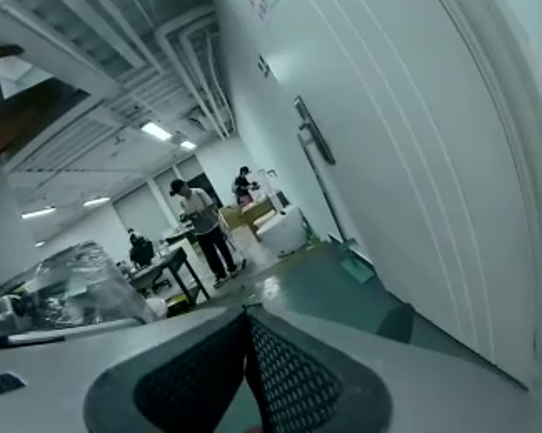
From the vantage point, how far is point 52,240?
3.84 m

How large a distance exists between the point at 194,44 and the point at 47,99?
54.01 inches

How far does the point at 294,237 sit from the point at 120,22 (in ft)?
9.71

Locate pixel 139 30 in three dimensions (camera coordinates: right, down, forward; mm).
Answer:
(-1124, -1573, 1633)

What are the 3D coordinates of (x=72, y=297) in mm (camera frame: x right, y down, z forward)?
(-840, 378, 900)

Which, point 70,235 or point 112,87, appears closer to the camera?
point 112,87

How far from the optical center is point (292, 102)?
44.53 inches

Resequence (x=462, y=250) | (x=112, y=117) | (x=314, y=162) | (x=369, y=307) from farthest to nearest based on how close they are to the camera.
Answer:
(x=112, y=117) → (x=314, y=162) → (x=369, y=307) → (x=462, y=250)

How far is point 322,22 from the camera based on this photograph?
22.84 inches

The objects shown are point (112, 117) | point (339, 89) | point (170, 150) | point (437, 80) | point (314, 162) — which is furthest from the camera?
point (170, 150)

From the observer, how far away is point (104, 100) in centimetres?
205.4

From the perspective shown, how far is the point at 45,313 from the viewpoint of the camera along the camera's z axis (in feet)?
2.57

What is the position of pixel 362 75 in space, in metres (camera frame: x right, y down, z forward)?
(0.252, -0.368, 0.593)

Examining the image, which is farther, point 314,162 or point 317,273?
point 317,273

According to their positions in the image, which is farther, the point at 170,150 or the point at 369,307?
the point at 170,150

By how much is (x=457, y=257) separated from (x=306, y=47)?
815 millimetres

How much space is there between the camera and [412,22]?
359 mm

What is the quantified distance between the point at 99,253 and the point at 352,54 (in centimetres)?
148.9

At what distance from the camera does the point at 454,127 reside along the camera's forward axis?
1.432ft

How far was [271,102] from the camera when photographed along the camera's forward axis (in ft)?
5.39

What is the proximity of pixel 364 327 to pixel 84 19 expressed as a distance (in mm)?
2409

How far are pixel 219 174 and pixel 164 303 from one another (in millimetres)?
2776

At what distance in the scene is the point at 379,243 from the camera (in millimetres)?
1152
